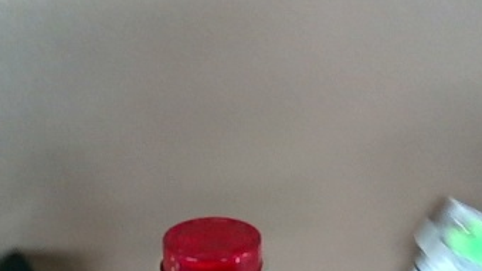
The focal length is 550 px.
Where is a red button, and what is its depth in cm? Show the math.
Location: (213, 253)
Edges: (163, 253), (260, 253)
Apparent size = 260 - 163 = 97 px
Real size: about 2.2 cm
Depth = focal length * real size / apparent size = 550 * 2.2 / 97 = 12.5 cm
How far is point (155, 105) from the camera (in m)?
0.29
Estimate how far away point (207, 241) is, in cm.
12.8
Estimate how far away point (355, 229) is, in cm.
31.3
